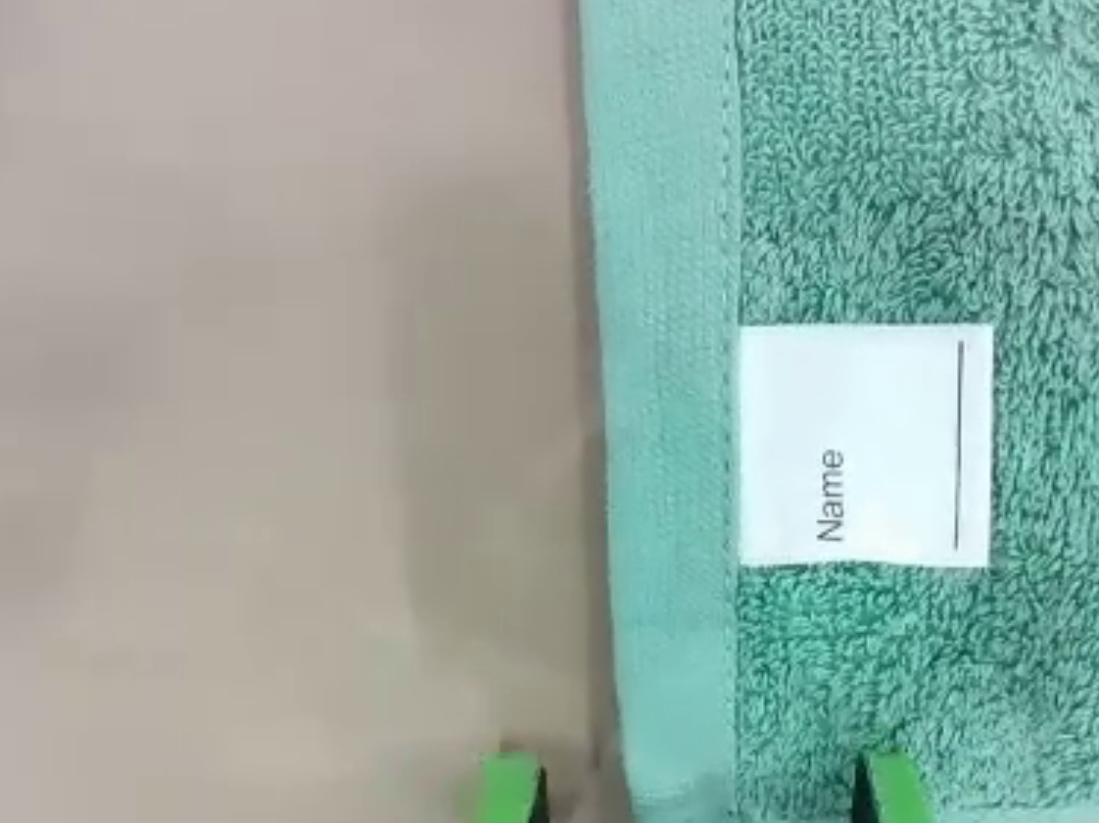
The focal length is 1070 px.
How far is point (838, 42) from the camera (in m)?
0.12
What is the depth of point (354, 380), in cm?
13.4
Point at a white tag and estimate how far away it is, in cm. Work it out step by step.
Position in the image: (865, 421)
Edge pixels: (741, 446), (991, 446)
Size in pixels = 991 - 741 = 250 px
True size ~ 3.4 cm
Depth = focal length * true size / size in pixels = 1070 * 3.4 / 250 = 14.6 cm
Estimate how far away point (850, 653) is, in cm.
15.0
